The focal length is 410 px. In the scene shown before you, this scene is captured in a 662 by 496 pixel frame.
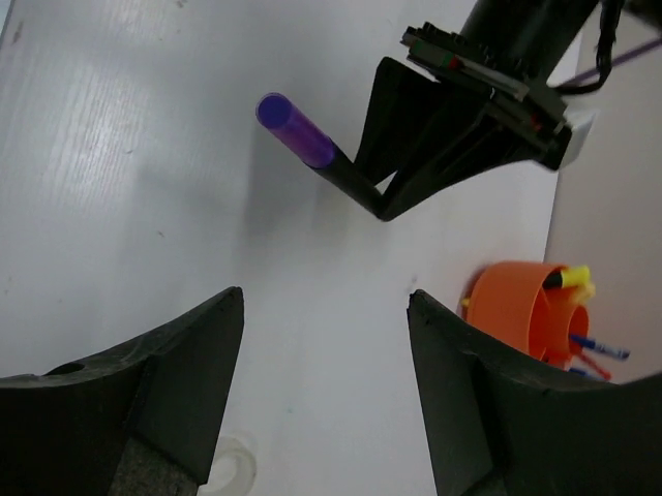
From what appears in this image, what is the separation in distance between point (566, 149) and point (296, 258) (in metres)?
0.226

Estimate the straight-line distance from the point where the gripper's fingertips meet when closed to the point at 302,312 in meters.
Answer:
0.223

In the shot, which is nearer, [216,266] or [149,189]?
[149,189]

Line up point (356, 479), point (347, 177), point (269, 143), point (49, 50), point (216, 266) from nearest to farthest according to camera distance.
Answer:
point (347, 177), point (49, 50), point (216, 266), point (269, 143), point (356, 479)

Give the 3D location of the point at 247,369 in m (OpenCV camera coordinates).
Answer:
(-0.077, 0.103, 0.336)

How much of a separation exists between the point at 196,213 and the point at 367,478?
1.103 ft

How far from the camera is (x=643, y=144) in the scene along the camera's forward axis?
0.589m

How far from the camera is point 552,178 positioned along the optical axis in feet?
2.163

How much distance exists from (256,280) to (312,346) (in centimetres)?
8.9

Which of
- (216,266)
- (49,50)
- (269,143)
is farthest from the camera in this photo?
(269,143)

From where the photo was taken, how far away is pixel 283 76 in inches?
13.31

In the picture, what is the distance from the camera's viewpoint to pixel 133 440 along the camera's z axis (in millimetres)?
73

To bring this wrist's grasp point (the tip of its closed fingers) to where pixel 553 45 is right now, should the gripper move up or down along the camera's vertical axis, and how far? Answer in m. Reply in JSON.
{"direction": "up", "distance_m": 0.120}

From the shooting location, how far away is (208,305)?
122mm

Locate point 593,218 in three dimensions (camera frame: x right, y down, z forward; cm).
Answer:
(39.1, -4.1, 62.1)

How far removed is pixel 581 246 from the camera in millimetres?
625

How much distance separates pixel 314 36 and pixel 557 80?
47.8 cm

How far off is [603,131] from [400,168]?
0.586 m

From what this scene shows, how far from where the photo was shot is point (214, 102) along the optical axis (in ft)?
0.996

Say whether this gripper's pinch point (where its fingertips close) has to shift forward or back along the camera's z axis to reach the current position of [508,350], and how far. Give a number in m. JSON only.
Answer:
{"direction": "back", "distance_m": 0.059}

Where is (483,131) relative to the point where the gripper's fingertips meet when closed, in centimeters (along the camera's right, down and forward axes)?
(8.1, -7.8, 6.2)

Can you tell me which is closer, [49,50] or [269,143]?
[49,50]

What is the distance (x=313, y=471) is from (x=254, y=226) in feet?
0.800

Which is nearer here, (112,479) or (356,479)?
(112,479)

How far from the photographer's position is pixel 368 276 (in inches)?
16.35

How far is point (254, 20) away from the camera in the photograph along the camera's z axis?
12.56 inches

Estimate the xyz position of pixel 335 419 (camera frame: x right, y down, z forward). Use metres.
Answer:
(-0.005, 0.172, 0.400)
